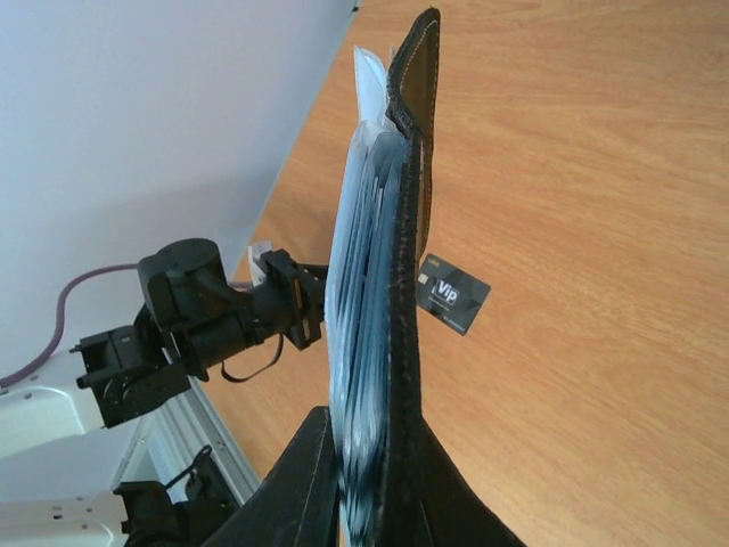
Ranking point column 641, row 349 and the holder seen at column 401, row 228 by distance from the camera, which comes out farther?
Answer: point column 641, row 349
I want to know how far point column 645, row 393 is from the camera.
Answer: approximately 31.7 centimetres
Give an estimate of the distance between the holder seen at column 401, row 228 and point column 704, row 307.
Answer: approximately 32.4 centimetres
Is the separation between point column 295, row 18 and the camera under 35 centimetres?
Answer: no
